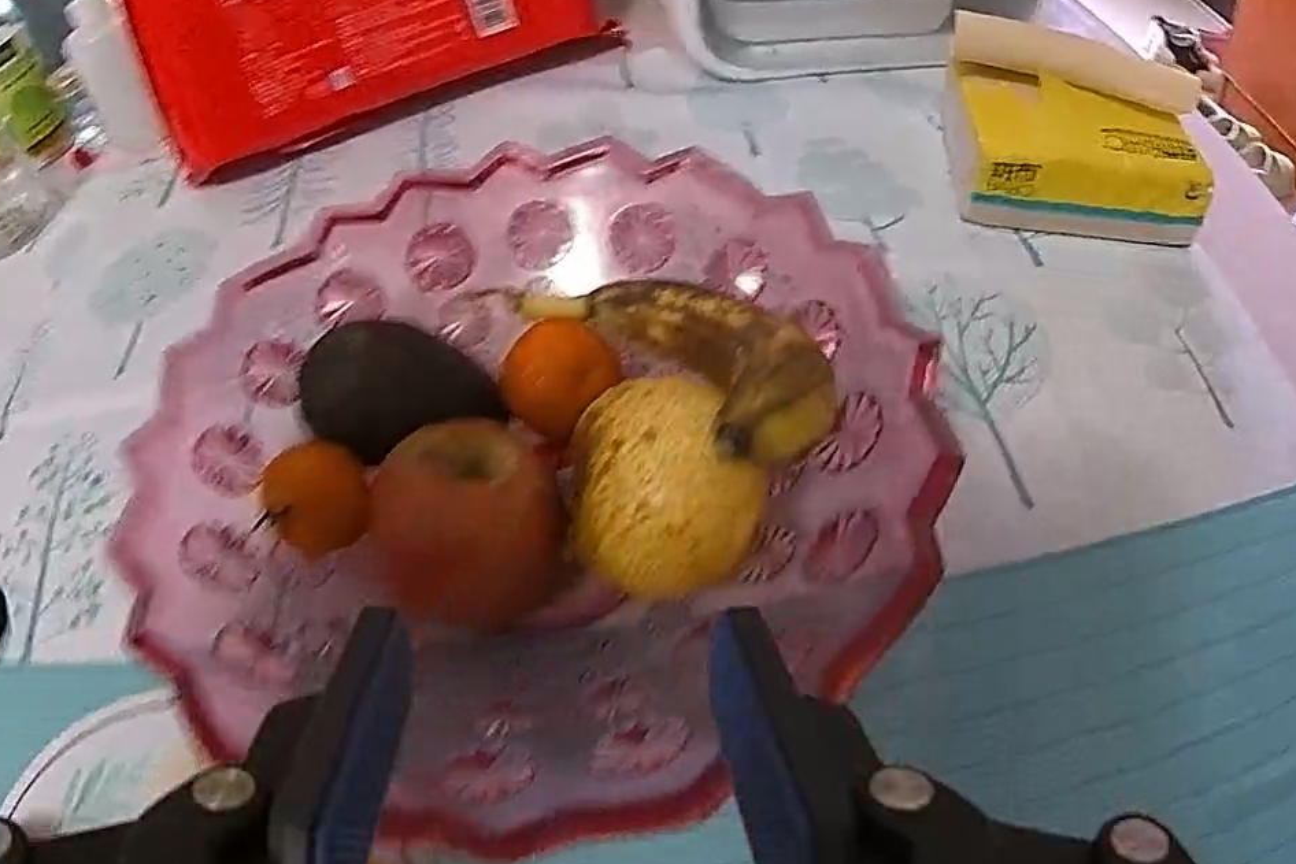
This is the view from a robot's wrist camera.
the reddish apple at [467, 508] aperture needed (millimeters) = 62
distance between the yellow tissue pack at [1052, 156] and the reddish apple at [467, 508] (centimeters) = 31.1
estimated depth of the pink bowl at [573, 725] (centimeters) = 23.1
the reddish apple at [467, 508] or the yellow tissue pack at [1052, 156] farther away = yellow tissue pack
